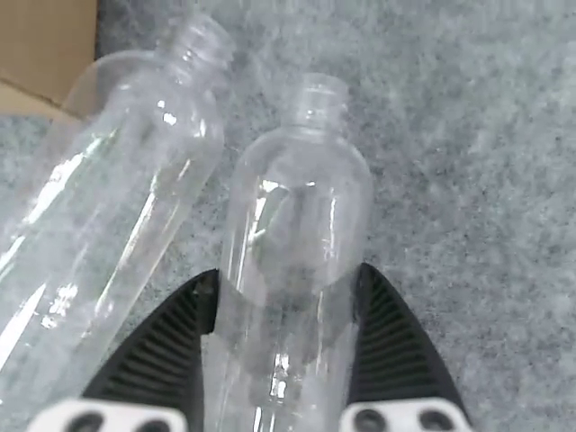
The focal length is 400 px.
Q1. How far into the scene is the spot at column 269, row 38, counting from the camera in m?
A1. approximately 0.136 metres

Q2. How far into the scene is the spot at column 185, row 189, counting from the camera in m?
A2. approximately 0.137 metres

Q3. How far into the scene is the spot at column 143, row 207, counting from the camera in m?
A3. approximately 0.135 metres

Q4. How far into the scene is the spot at column 118, row 61, counting from the camera in m?
A4. approximately 0.134 metres

